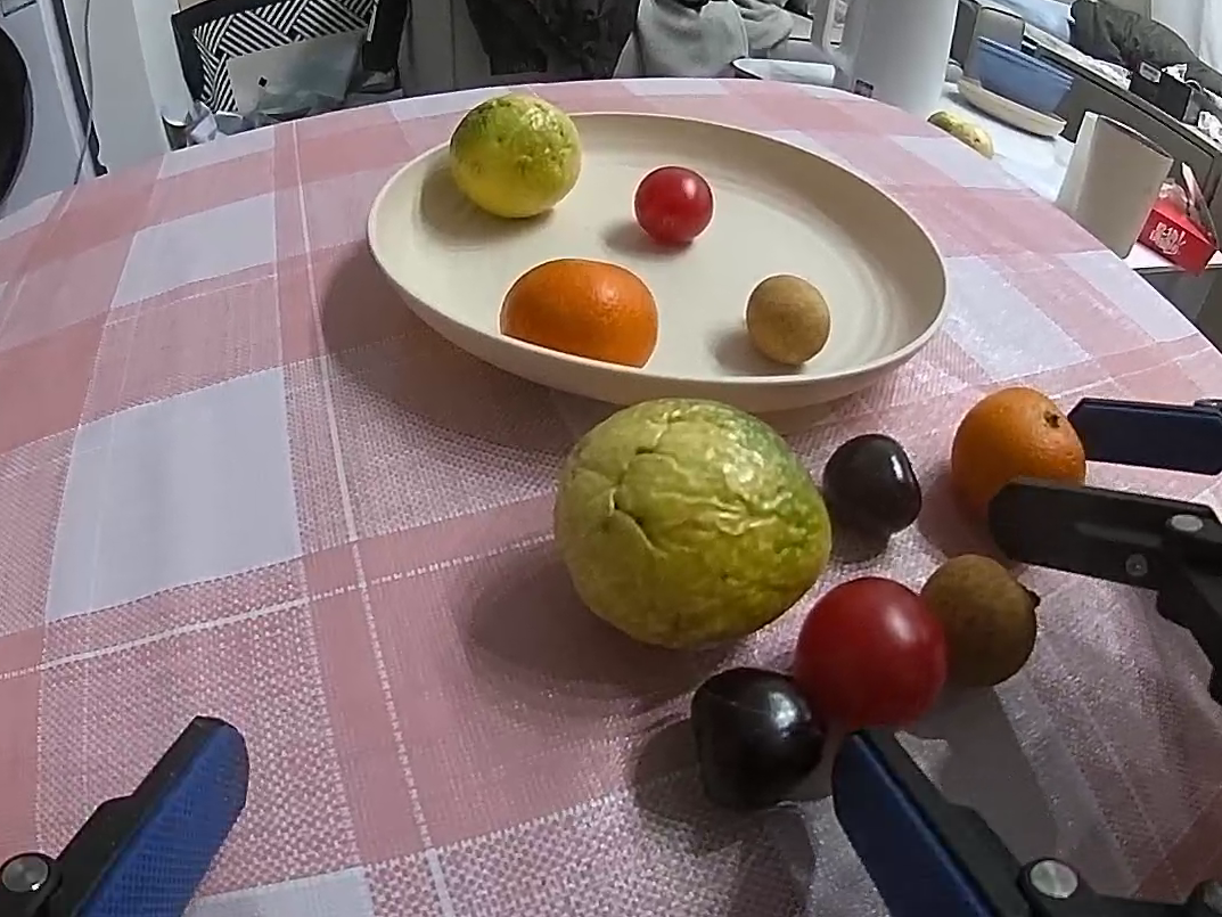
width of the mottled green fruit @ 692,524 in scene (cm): 4.7
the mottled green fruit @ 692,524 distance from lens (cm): 11.3
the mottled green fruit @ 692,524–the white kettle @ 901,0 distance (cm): 84.6
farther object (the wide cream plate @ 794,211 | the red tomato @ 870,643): wide cream plate
